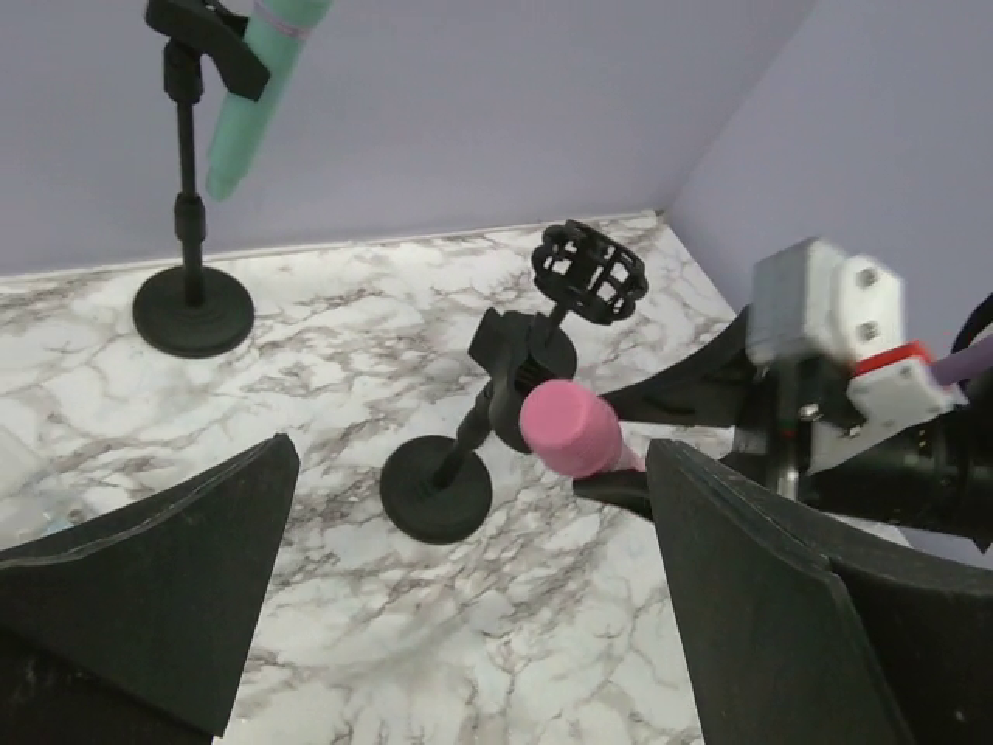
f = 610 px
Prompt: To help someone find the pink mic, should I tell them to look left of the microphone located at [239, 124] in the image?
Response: no

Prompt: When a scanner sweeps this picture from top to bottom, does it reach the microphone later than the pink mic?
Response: no

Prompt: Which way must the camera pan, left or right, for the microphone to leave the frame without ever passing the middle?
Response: right

